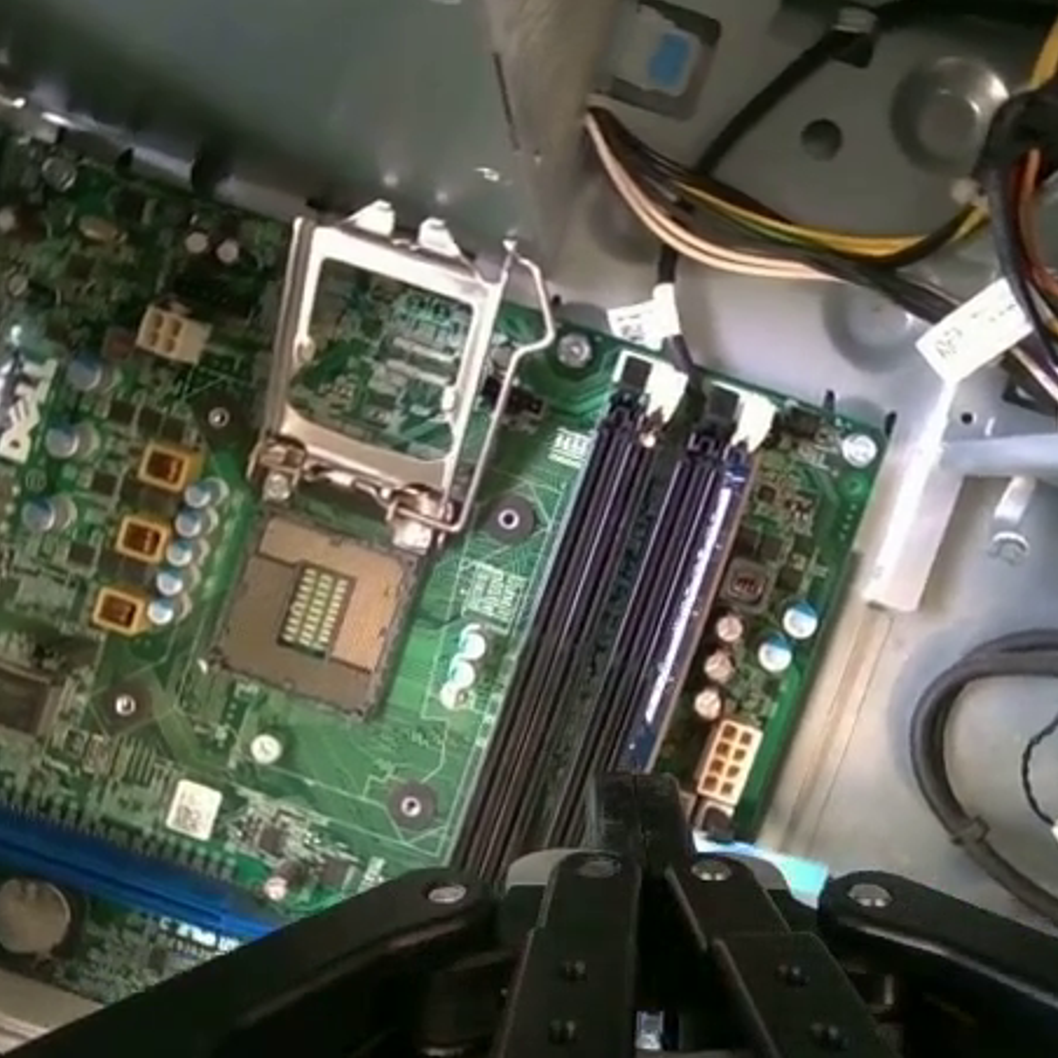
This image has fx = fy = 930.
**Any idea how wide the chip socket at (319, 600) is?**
4.1 centimeters

